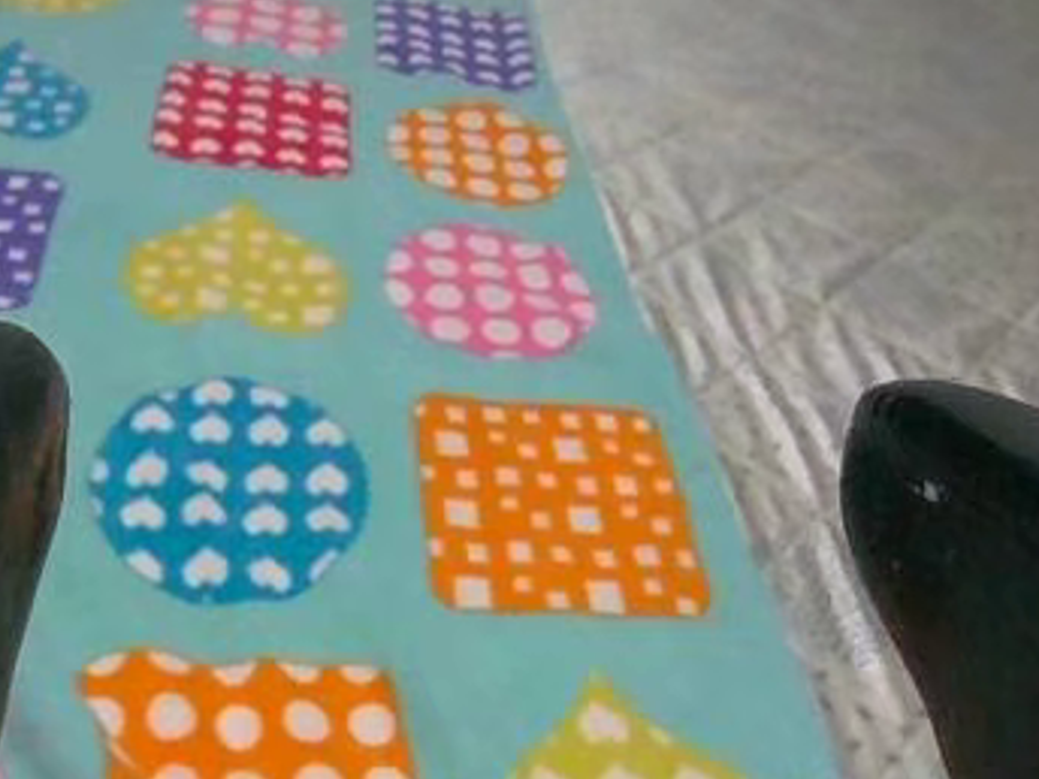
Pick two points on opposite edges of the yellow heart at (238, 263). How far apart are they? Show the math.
Real span ≈ 12.0 cm
Opposite edges: (135, 253), (345, 275)
Span in the image = √((345 − 135)² + (275 − 253)²) = 211 px
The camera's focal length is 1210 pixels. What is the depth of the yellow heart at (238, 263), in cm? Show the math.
Distance from the camera = focal length × real span / span in the image = 1210 × 12.0 / 211 = 68.8 cm
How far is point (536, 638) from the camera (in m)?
0.526
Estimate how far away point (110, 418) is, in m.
0.583
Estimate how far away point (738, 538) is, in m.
0.597
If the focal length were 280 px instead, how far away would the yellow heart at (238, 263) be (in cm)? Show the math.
Distance from the camera = focal length × real span / span in the image = 280 × 12.0 / 211 = 15.9 cm
